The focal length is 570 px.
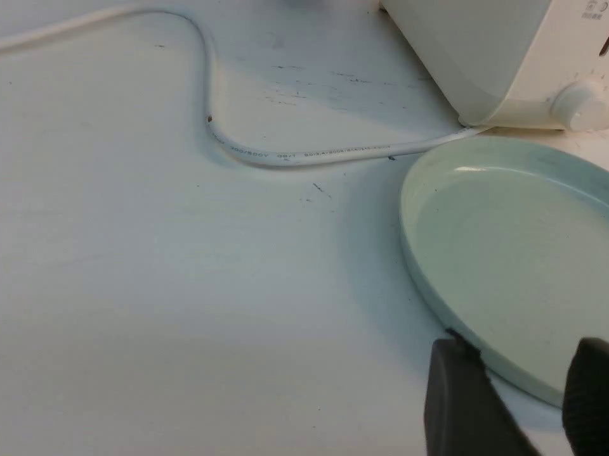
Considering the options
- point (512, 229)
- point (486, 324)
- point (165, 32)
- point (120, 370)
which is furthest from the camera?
point (165, 32)

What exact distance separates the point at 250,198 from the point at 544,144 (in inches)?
8.61

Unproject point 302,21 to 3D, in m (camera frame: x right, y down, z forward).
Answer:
(-0.002, -0.160, 0.444)

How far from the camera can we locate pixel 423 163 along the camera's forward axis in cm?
31.6

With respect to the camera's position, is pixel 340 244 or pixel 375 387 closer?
pixel 375 387

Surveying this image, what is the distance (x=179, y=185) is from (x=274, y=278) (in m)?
0.069

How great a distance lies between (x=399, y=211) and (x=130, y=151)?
137mm

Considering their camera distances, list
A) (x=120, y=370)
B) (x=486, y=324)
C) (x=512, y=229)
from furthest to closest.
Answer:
(x=512, y=229)
(x=486, y=324)
(x=120, y=370)

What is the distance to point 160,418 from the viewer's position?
0.643 ft

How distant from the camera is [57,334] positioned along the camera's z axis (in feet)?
0.677

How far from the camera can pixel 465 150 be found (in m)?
0.344

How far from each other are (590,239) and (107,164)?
262 millimetres

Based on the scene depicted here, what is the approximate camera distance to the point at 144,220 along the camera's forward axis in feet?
0.844

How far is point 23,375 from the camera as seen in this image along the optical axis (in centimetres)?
19.2

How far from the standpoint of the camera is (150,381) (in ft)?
0.670

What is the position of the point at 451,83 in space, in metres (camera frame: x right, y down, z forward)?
(0.098, -0.097, 0.385)

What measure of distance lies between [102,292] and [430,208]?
17.0cm

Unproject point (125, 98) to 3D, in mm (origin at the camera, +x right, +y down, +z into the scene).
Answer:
(-98, -71, 316)

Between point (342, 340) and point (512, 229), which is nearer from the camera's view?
point (342, 340)

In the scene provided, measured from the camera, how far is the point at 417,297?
10.76 inches

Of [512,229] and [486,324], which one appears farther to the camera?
[512,229]

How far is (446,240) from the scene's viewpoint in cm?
28.9

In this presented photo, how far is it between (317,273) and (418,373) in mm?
63
